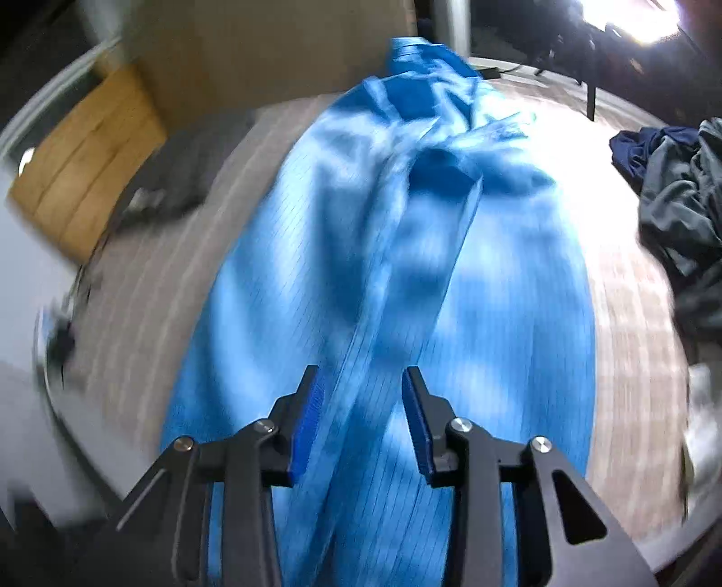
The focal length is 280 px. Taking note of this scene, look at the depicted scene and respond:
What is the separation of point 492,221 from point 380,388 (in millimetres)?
137

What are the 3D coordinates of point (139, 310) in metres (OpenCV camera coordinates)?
(-0.251, 0.010, 0.239)

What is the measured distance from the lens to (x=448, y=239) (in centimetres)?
16.2

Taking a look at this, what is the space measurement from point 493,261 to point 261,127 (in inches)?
15.79

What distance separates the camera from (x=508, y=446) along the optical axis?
0.069 metres

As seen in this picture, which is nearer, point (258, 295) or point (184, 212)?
point (258, 295)

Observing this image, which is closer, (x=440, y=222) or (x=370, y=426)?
(x=370, y=426)

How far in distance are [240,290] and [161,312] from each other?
0.469 ft

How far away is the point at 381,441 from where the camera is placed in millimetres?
115

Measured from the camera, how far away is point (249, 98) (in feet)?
1.294

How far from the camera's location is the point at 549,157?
210 millimetres

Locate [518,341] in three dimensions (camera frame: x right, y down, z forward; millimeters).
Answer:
(87, 22, 136)

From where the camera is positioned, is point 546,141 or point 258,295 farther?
point 546,141

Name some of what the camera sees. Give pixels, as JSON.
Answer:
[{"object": "wooden panel", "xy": [85, 166]}, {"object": "plain beige wall", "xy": [280, 59]}]

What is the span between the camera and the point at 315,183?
0.650ft

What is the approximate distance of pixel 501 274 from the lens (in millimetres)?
156

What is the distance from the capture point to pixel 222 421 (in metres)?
0.128

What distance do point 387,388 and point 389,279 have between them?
0.203 ft
